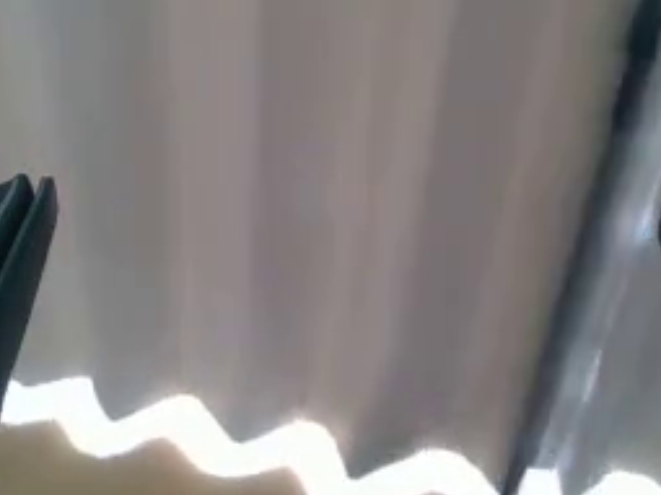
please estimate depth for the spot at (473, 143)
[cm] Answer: The depth is 78.2 centimetres.
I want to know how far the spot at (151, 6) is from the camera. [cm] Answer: I'd estimate 75.6 centimetres.
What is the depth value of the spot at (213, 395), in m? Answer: Roughly 1.086 metres from the viewpoint.
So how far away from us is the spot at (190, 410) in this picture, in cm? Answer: The camera is 112.5 centimetres from the spot at (190, 410).
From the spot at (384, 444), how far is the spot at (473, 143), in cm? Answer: roughly 46.1 centimetres
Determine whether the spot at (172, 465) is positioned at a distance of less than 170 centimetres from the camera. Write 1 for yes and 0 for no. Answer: 1
